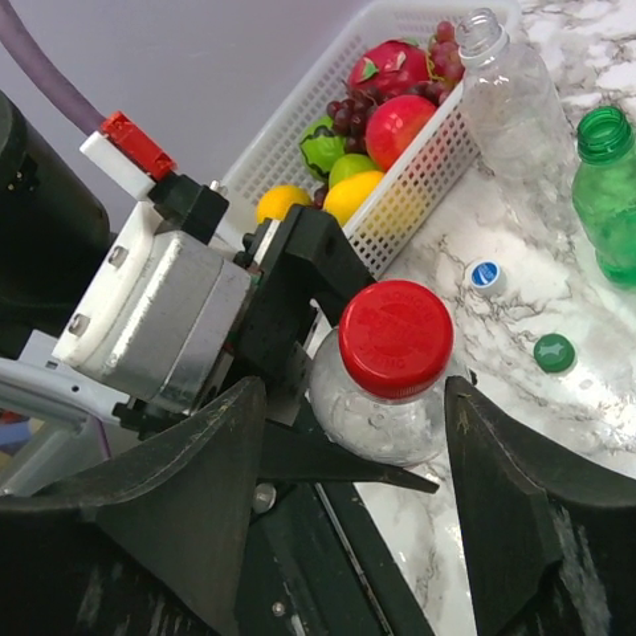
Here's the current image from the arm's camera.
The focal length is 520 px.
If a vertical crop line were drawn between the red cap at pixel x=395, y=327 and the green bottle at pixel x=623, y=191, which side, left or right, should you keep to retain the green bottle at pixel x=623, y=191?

right

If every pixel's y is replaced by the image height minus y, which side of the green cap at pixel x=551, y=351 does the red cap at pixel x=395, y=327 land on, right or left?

left

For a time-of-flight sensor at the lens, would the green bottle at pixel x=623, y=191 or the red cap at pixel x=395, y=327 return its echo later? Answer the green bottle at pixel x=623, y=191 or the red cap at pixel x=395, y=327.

the green bottle

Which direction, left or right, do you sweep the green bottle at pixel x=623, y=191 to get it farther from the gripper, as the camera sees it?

right

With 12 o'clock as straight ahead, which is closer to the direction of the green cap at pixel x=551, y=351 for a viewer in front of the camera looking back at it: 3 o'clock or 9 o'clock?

9 o'clock

